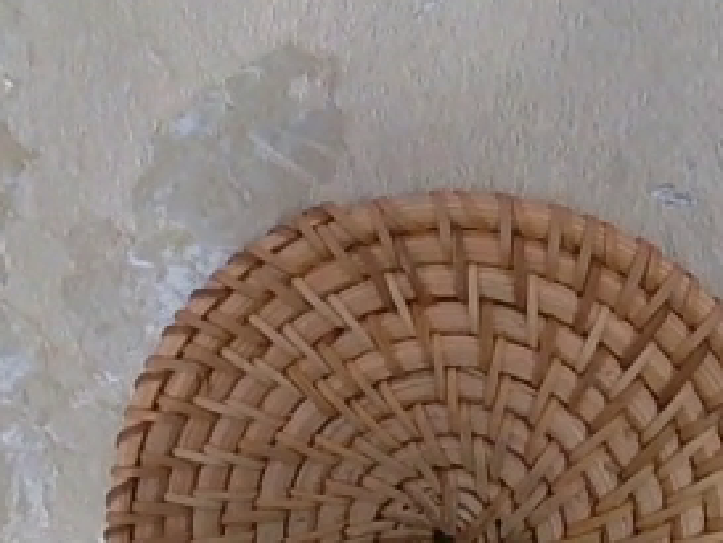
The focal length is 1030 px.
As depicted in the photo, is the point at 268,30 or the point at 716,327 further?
the point at 268,30

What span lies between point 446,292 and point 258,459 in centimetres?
3.7

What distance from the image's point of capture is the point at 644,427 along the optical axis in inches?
5.61

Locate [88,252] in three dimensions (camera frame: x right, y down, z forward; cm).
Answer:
(-4.4, -0.3, 16.7)

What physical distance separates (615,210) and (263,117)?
0.055 m

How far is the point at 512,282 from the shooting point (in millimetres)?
146

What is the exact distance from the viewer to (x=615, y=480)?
5.64 inches

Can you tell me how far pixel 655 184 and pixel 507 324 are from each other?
0.030m

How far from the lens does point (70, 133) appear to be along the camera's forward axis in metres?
0.168

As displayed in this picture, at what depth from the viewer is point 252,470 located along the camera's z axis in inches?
5.96

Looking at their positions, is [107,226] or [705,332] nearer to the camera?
[705,332]

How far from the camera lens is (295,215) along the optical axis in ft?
0.523

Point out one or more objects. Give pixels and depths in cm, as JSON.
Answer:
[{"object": "round woven rattan coaster", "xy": [464, 533], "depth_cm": 14.8}]

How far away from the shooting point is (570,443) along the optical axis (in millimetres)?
144

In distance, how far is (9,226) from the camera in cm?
16.9

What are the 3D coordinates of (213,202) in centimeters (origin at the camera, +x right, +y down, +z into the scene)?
(-2.3, -1.0, 16.3)
